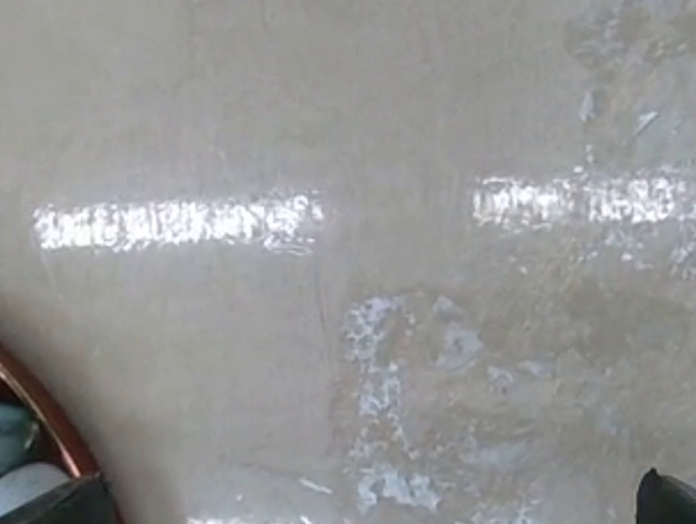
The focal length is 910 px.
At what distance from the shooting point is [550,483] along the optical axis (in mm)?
293

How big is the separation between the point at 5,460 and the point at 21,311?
0.074 m

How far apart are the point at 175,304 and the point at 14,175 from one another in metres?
0.082

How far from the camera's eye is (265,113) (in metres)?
0.324

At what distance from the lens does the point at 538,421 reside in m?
0.295

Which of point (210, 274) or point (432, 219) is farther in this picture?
point (210, 274)

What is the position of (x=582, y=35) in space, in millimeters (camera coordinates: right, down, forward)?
(74, -71, 294)

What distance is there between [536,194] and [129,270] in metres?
0.150

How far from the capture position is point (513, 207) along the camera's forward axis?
11.76 inches

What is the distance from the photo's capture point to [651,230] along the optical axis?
11.26 inches

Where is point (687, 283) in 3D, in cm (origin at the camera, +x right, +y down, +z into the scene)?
(10.7, 0.7, 28.3)

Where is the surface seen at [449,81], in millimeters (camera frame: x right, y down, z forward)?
(33, -58, 306)

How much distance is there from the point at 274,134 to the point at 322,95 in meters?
0.022

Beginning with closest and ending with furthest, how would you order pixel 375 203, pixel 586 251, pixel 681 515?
pixel 681 515, pixel 586 251, pixel 375 203

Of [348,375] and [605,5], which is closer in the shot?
[605,5]

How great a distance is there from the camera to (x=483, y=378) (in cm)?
30.0

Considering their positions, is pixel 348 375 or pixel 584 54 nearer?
pixel 584 54

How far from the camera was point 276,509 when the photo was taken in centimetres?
32.1

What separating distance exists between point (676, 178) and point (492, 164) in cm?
5.8

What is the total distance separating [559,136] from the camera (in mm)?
295

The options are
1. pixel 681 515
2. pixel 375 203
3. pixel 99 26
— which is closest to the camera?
pixel 681 515

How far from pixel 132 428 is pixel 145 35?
14.3 centimetres

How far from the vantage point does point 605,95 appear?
0.955ft
